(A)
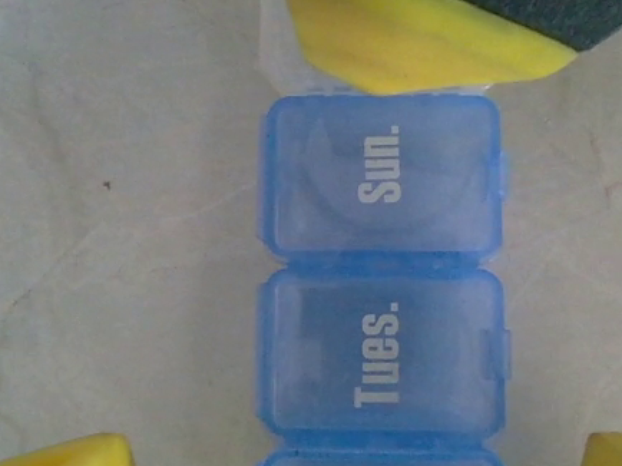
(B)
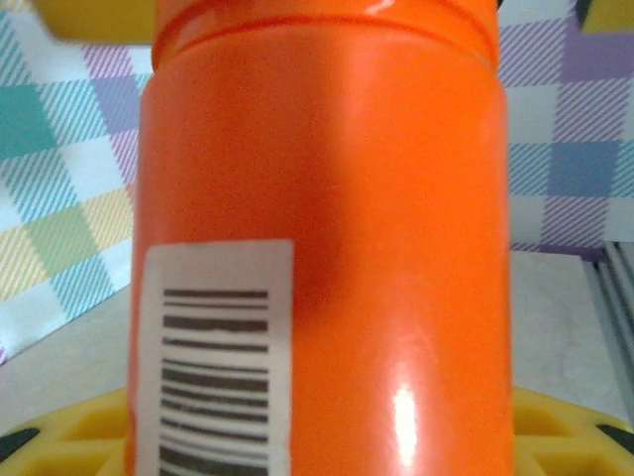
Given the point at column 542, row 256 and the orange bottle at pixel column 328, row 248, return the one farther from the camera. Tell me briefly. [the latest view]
Farther: the point at column 542, row 256
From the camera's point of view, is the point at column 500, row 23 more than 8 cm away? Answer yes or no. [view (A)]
no
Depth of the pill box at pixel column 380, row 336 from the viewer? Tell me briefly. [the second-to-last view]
The depth is 8.8 cm.
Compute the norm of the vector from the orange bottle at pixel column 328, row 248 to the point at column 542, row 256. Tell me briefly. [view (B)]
My estimate is 67.1 cm.
